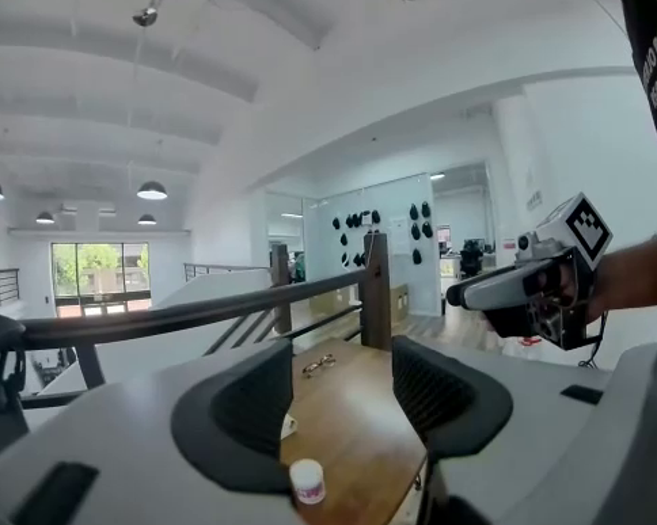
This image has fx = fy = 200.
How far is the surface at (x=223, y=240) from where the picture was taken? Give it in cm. 406.0 cm
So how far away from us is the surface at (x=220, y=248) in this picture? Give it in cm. 418.1 cm
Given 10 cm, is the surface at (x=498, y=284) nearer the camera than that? No
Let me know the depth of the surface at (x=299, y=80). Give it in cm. 189.3 cm
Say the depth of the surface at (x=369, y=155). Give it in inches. 139.4 in
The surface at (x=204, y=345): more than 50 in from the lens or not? Yes
